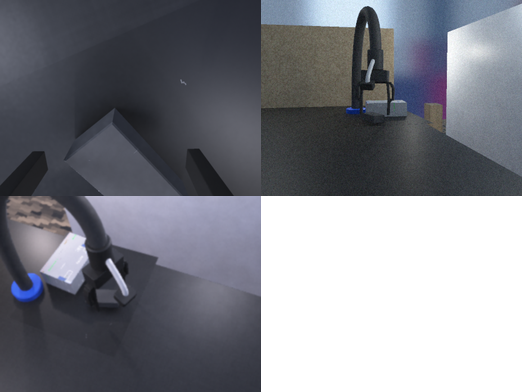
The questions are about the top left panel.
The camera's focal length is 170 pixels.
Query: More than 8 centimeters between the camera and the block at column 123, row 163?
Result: yes
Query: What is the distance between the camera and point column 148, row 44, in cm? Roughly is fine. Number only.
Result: 12
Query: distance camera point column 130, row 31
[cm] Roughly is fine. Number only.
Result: 12
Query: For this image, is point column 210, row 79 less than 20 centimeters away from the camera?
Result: yes
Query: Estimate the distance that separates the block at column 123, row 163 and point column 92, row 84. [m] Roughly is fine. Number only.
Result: 0.06
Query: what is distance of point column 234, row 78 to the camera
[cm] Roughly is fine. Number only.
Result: 13
